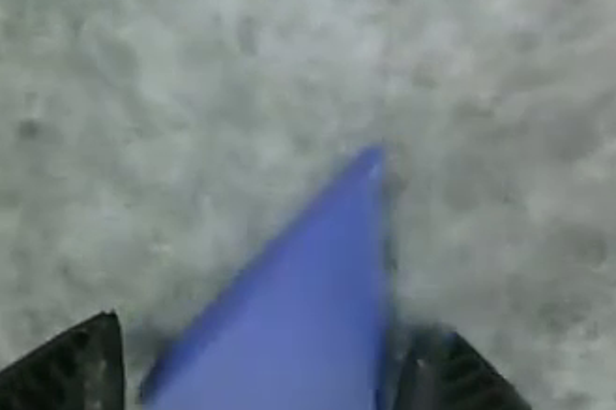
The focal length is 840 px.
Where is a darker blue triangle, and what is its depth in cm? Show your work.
Position in the image: (294, 351)
Edge pixels: (162, 351), (393, 358)
Size in pixels = sqrt((393 - 162)^2 + (358 - 351)^2) = 231 px
Real size: about 3.3 cm
Distance = focal length * real size / size in pixels = 840 * 3.3 / 231 = 12.0 cm
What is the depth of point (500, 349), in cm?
12.0
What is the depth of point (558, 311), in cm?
11.7
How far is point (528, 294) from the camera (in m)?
0.116
